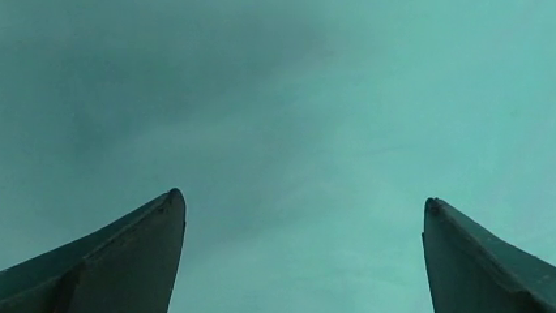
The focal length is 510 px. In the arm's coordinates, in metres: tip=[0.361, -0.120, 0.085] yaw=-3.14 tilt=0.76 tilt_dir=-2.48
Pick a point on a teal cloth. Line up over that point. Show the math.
Teal cloth: pixel (315, 31)
Spot straight below the gripper: (202, 129)
Gap right in the picture ≈ 0.052 m
Gap up in the picture ≈ 0.032 m
Picture right, in the arm's axes = (cos(yaw), sin(yaw)) = (cos(-3.14), sin(-3.14)) = (-1.000, -0.002)
Picture up, in the arm's axes = (-sin(yaw), cos(yaw)) = (0.002, -1.000)
Move = gap right · picture right + gap up · picture up = 0.052 · (-1.000, -0.002) + 0.032 · (0.002, -1.000) = (-0.052, -0.032) m
Target = tip + move = (0.361, -0.120) + (-0.052, -0.032) = (0.309, -0.152) m
Length of the move = √((-0.052)² + (-0.032)²) = 0.061 m
Lined up before the move (within 0.02 m)? 0.061 ≥ 0.02, so no
